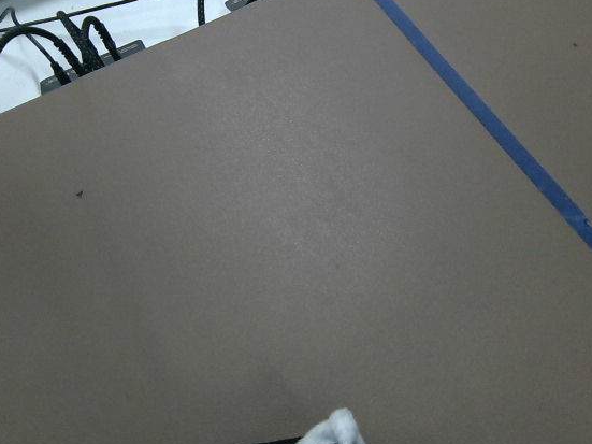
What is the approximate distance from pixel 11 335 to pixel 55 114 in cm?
13.1

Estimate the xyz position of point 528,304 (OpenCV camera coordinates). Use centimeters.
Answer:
(10.6, 3.8, 22.8)

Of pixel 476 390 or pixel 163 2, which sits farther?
pixel 163 2

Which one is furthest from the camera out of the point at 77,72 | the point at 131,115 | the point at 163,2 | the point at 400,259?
the point at 163,2

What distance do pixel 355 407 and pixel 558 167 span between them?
6.35 inches

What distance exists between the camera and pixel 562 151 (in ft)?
0.856

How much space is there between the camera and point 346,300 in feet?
0.769

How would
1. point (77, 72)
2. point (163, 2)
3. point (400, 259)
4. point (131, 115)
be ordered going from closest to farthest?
point (400, 259), point (131, 115), point (77, 72), point (163, 2)

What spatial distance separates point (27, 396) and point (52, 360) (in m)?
0.017

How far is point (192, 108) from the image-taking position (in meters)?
0.291

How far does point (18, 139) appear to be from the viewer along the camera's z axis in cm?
28.9

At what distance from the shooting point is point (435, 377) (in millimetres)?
217

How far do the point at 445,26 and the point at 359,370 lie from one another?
0.216 m

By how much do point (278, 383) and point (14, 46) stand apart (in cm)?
43.1

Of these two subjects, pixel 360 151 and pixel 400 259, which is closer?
pixel 400 259

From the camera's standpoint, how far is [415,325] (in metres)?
0.227

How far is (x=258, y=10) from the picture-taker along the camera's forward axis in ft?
1.057

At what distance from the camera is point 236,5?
45.6cm

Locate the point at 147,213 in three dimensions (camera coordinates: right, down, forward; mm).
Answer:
(-78, -5, 262)

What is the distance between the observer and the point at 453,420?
209 mm

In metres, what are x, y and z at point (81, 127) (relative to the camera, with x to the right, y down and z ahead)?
(-0.125, -0.055, 0.290)

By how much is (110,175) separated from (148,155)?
2.4 centimetres

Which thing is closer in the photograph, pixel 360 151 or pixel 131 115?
pixel 360 151
